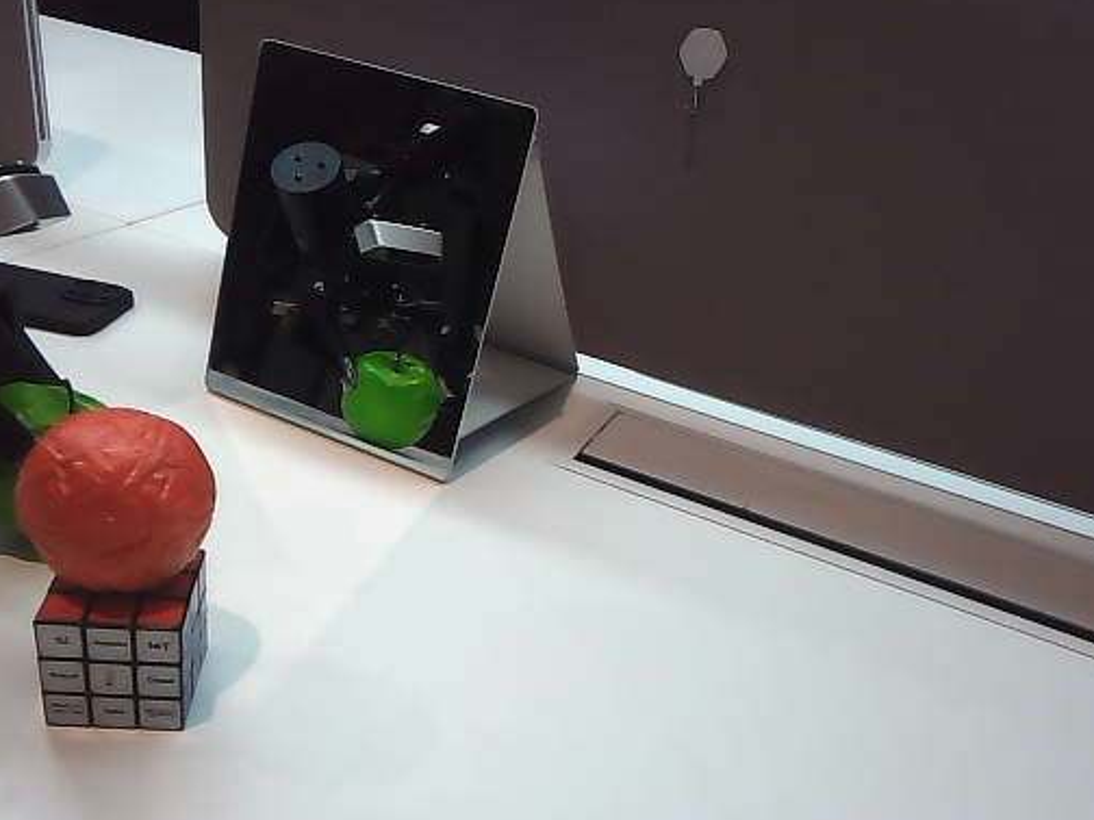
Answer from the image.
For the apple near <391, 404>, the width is 5.6 cm.
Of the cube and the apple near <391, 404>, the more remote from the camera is the apple.
